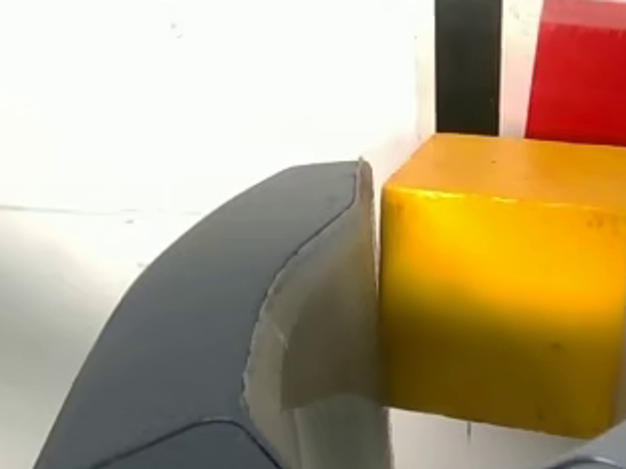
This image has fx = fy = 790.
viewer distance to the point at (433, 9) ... 8.4 in.
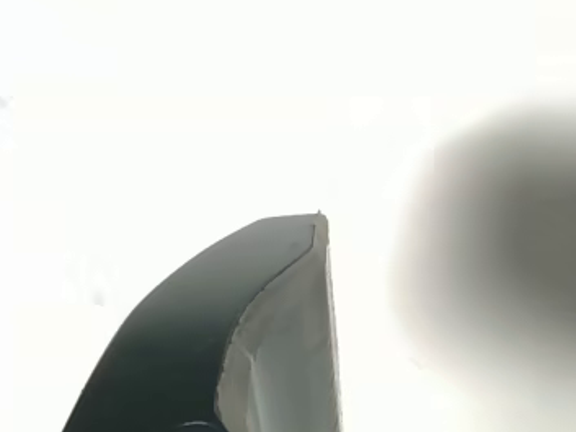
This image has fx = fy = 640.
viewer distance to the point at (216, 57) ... 10.8 in.
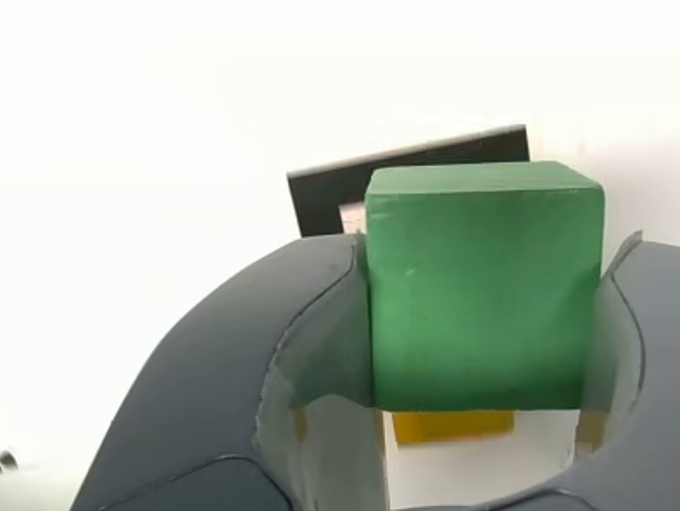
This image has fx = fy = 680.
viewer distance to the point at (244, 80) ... 10.6 in.
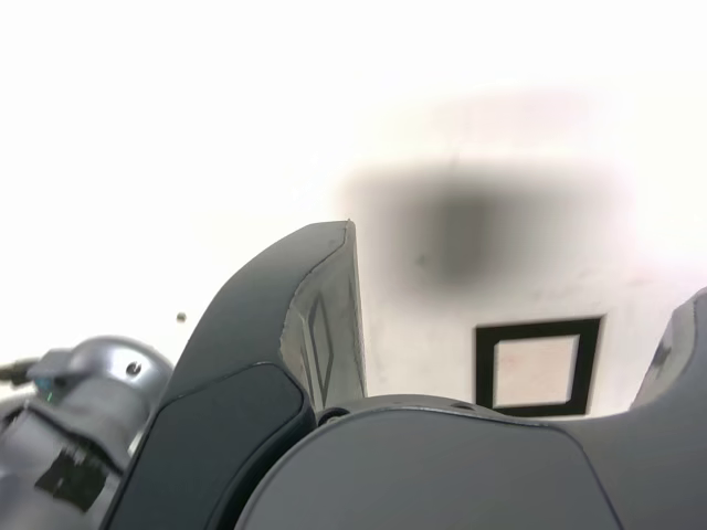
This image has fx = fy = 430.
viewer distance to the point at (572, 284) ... 12.3 in.
